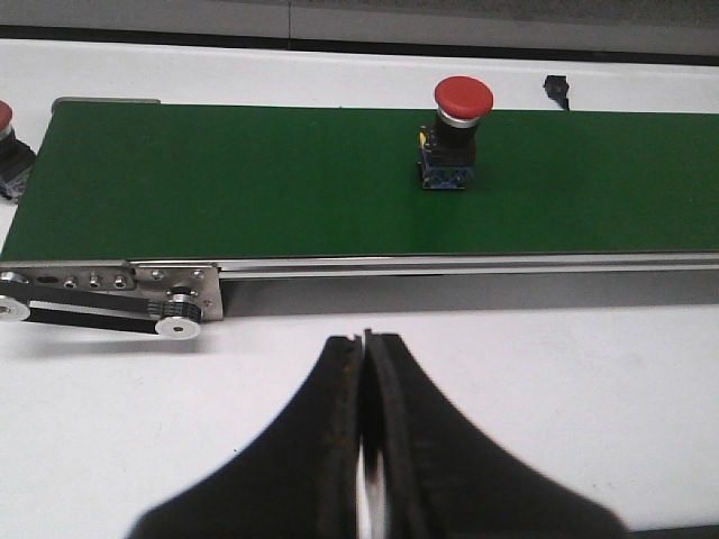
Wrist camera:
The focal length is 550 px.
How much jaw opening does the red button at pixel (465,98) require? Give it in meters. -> The red button at pixel (465,98): about 0.036 meters.
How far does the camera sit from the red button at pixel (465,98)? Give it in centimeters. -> That's 34.8 centimeters.
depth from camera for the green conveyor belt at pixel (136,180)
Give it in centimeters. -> Looks like 37.8 centimeters.
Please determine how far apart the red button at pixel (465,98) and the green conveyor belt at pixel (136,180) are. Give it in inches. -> About 8.9 inches, straight-line.
